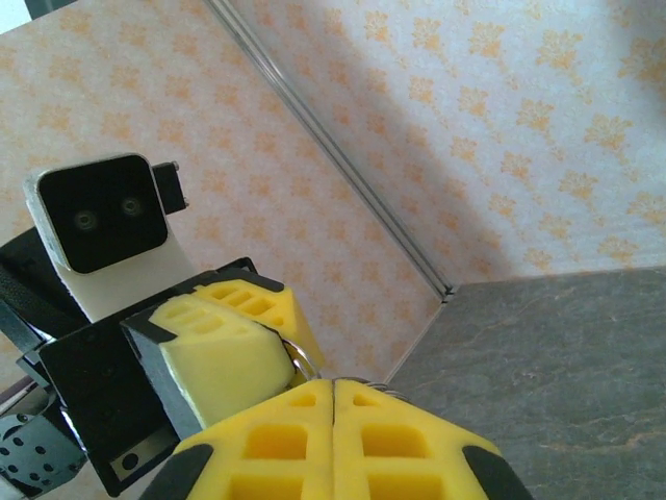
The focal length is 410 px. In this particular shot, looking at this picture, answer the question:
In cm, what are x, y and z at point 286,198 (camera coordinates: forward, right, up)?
(87.3, -10.8, 10.3)

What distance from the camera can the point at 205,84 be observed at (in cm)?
82.7

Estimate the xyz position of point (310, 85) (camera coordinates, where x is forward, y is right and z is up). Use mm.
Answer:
(854, -56, 338)

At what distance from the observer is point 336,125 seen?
88.7cm

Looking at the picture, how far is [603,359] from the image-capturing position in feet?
1.72

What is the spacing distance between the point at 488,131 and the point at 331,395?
25.40 inches

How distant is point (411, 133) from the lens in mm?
756

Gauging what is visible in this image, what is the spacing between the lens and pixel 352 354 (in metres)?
0.89

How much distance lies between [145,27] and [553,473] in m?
0.98

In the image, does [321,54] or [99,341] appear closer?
[99,341]

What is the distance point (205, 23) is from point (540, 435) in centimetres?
93.9

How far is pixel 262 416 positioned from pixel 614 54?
0.57m

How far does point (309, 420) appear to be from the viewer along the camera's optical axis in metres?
0.07

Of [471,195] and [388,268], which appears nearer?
[471,195]

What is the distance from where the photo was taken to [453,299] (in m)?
0.91

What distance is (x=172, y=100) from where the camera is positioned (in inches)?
31.28

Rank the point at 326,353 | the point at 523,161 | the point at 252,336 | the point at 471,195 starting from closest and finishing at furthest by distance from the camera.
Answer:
the point at 252,336 → the point at 523,161 → the point at 471,195 → the point at 326,353
